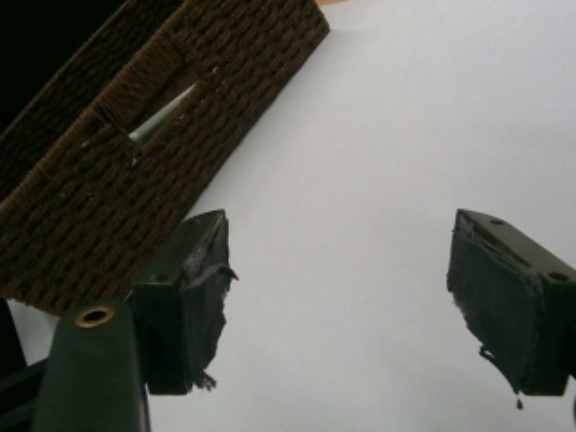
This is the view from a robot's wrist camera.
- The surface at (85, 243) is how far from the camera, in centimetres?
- about 32.2 centimetres
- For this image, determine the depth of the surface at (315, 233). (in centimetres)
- about 26.7 centimetres
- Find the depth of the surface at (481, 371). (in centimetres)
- about 16.6 centimetres
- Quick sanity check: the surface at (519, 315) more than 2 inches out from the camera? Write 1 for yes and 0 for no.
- 1
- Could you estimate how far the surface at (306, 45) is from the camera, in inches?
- about 15.6 inches
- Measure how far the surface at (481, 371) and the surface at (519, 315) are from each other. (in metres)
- about 0.111 metres
